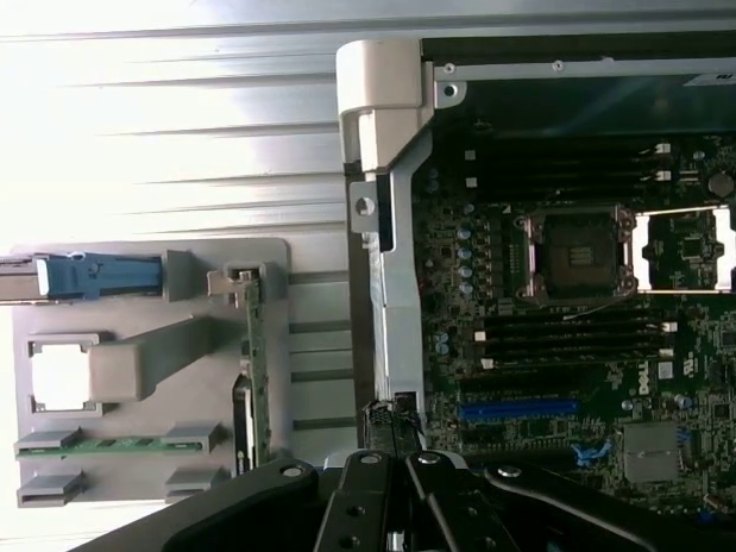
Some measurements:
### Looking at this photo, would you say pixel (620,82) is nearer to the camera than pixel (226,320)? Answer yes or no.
Yes

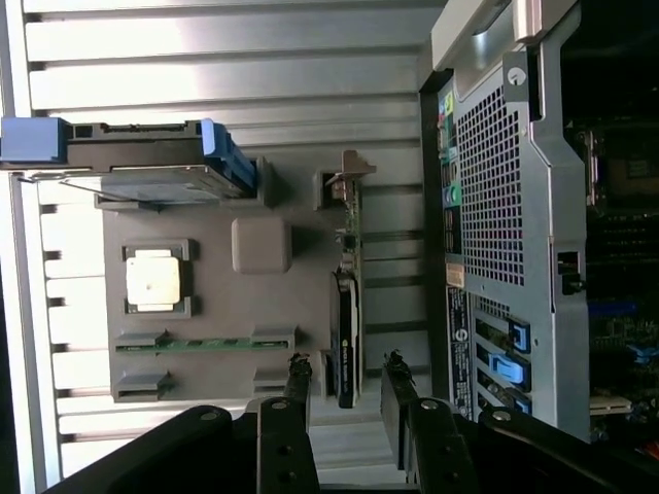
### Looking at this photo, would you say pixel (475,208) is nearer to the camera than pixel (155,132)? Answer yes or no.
No

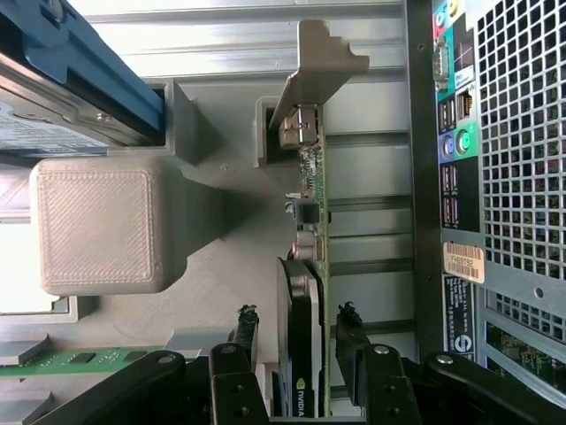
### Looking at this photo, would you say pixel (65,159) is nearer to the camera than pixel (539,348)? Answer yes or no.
Yes

